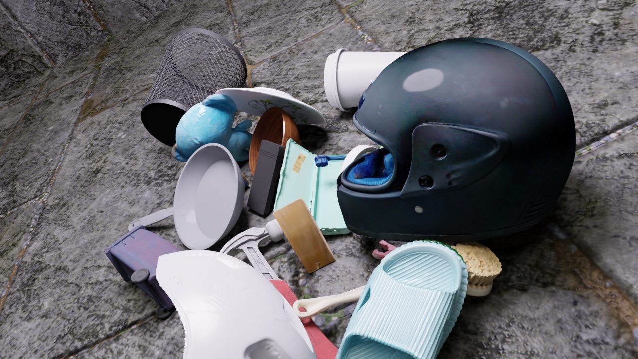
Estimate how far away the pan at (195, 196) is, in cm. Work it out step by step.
Edge pixels: (212, 143), (133, 229)
Physical span across the view: about 23.1 cm
Span in the image = sqrt((212 - 133)^2 + (229 - 143)^2) = 117 px
Focal length: about 460 px
Depth = focal length * physical span / span in the image = 460 * 23.1 / 117 = 90.8 cm
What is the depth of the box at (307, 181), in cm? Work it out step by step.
Edge pixels: (287, 140), (349, 233)
Physical span across the view: about 19.3 cm
Span in the image = sqrt((349 - 287)^2 + (233 - 140)^2) = 112 px
Depth = focal length * physical span / span in the image = 460 * 19.3 / 112 = 79.3 cm
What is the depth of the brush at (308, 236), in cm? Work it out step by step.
Edge pixels: (287, 204), (323, 267)
Physical span across the view: about 11.1 cm
Span in the image = sqrt((323 - 287)^2 + (267 - 204)^2) = 73 px
Depth = focal length * physical span / span in the image = 460 * 11.1 / 73 = 69.9 cm
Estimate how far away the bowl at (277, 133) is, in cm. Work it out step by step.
Edge pixels: (248, 160), (297, 128)
Physical span across the view: about 11.8 cm
Span in the image = sqrt((297 - 248)^2 + (160 - 128)^2) = 59 px
Depth = focal length * physical span / span in the image = 460 * 11.8 / 59 = 92.0 cm
